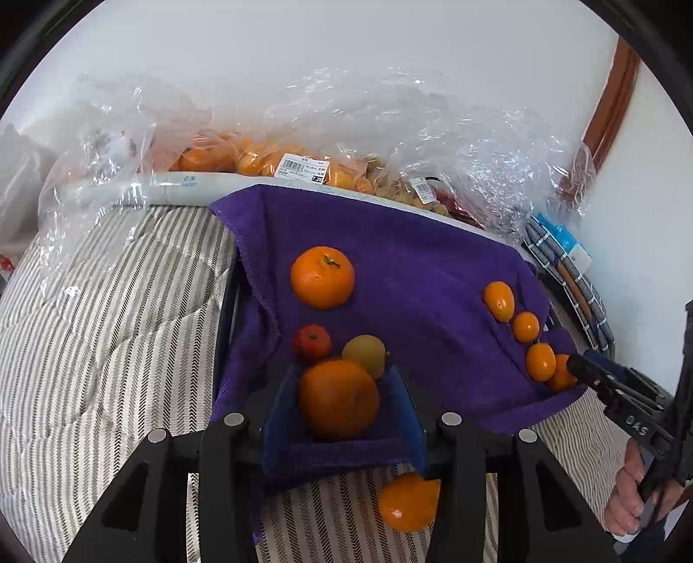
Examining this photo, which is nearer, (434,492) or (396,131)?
(434,492)

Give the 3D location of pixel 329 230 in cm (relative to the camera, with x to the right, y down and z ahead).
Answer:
(-1.1, -6.2, 23.0)

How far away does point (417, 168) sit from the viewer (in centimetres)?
30.1

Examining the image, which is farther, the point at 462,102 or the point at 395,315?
the point at 462,102

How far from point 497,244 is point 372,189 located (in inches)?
6.80

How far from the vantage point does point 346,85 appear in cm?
26.3

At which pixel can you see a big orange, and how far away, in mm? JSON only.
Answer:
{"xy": [339, 401], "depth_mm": 109}

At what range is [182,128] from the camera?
0.201 metres

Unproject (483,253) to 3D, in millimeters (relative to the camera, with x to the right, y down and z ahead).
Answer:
(169, -57, 285)

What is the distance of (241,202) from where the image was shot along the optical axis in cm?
18.4

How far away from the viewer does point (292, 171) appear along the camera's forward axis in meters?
0.275

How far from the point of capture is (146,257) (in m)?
0.172

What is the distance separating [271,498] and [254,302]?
0.112 metres

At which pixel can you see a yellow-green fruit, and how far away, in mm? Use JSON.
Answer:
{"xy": [366, 354], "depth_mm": 143}

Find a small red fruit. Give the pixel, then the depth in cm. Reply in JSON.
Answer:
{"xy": [312, 342], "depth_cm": 14.6}

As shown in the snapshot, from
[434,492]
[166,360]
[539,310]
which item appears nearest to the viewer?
[434,492]

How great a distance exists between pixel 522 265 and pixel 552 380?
16.3 centimetres

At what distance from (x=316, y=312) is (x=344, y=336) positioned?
0.96 inches

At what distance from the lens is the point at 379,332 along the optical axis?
18.5 centimetres

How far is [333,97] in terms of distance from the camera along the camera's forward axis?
0.887 ft

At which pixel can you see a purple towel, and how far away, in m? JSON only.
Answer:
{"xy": [416, 260], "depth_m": 0.253}
